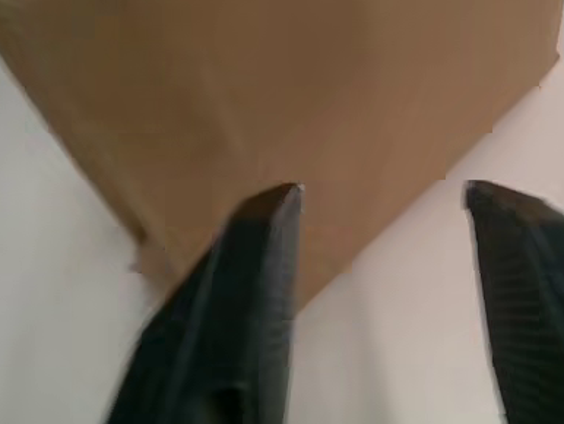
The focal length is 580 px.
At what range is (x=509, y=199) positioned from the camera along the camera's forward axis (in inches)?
3.29

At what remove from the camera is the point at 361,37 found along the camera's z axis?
14.9cm

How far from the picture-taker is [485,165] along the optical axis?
0.838 feet

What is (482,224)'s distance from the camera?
0.293 ft

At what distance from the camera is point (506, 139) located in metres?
0.26

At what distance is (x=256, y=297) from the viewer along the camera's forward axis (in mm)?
67

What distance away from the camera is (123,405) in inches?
2.53

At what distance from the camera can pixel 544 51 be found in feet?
0.81

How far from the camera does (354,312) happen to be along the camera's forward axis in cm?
22.4
